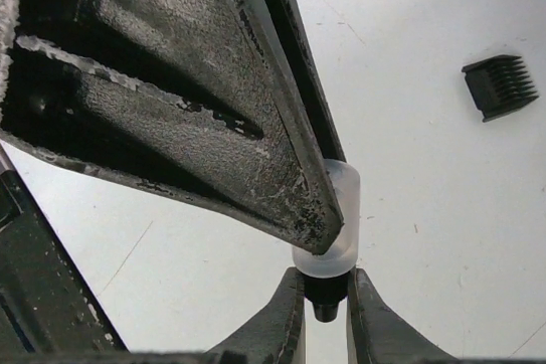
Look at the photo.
If you rotated this photo by 180 degrees, would the cap at x=350, y=215 be the lower of the two, compared with the black stub at x=327, y=298?
yes
Turn the picture a full 360 degrees. Is the cap at x=350, y=215 now to the right or left of the black comb attachment at x=500, y=86?
left
If the image were mistakenly rotated a full 360 degrees, which side of centre would the black comb attachment at x=500, y=86 land on, left or right?
right
Pulled directly away from the camera, would the cap at x=350, y=215 lead the way ahead of the black comb attachment at x=500, y=86?
no
